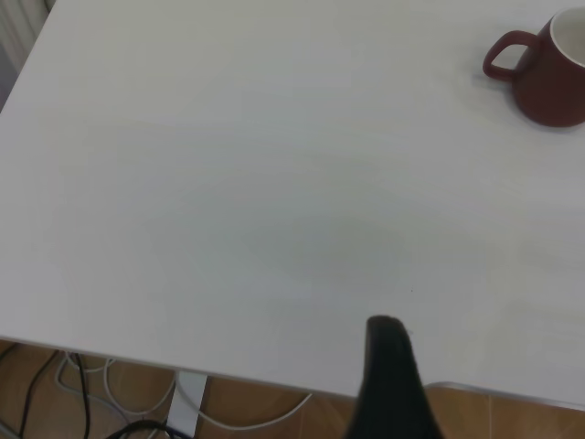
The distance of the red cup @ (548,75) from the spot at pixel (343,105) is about 7.5 inches.
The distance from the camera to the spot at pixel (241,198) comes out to 20.7 inches.
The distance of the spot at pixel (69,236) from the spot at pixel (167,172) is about 4.1 inches.
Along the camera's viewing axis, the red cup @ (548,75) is 20.1 inches out.
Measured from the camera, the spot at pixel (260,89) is 22.8 inches away.
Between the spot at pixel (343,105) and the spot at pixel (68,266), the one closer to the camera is the spot at pixel (68,266).
